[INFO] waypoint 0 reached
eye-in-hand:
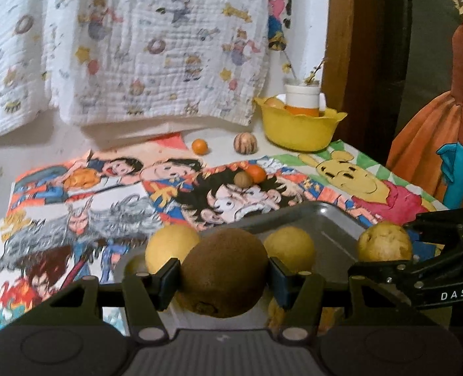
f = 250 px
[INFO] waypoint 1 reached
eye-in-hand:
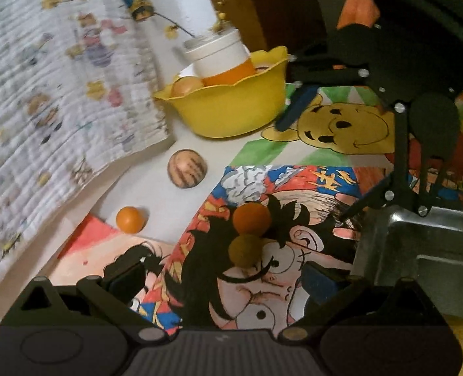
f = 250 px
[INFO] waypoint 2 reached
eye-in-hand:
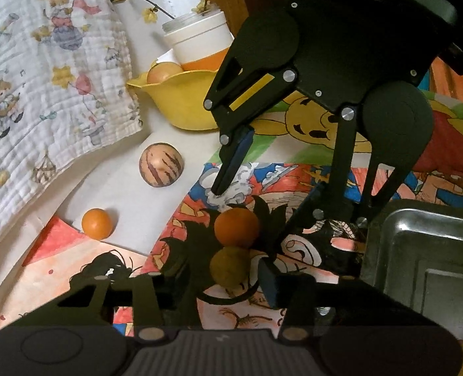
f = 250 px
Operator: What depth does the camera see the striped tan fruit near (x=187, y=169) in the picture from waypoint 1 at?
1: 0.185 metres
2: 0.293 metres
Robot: 2
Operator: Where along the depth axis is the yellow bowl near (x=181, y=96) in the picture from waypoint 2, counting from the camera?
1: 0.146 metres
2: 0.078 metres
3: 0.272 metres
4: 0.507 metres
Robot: 3
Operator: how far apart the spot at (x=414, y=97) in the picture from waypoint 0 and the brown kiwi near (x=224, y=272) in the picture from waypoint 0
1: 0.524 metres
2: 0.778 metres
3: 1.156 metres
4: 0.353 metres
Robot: 2
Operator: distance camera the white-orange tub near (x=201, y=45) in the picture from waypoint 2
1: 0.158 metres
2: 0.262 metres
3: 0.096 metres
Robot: 2
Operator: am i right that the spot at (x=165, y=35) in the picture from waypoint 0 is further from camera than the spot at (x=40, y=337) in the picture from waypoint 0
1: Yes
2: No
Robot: 1
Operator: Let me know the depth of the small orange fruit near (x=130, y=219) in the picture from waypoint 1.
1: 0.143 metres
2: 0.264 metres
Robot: 2
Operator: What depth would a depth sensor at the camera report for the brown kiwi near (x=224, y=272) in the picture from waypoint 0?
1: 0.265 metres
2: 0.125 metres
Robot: 2
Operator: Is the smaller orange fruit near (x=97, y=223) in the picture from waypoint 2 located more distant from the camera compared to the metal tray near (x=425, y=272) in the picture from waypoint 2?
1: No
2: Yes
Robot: 2
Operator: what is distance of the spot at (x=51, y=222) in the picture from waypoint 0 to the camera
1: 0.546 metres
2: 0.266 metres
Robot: 2
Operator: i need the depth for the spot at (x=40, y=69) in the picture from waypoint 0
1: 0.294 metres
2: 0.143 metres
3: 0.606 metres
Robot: 1
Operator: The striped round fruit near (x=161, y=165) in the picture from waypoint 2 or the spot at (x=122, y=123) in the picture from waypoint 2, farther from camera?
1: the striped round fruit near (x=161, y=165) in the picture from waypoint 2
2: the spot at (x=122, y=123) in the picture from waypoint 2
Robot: 2
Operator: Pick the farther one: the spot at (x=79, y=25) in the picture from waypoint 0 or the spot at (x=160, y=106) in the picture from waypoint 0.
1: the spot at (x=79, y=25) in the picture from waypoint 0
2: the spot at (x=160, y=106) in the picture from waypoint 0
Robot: 2
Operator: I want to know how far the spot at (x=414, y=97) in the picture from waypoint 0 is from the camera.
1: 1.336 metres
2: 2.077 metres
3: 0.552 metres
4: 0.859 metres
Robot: 3
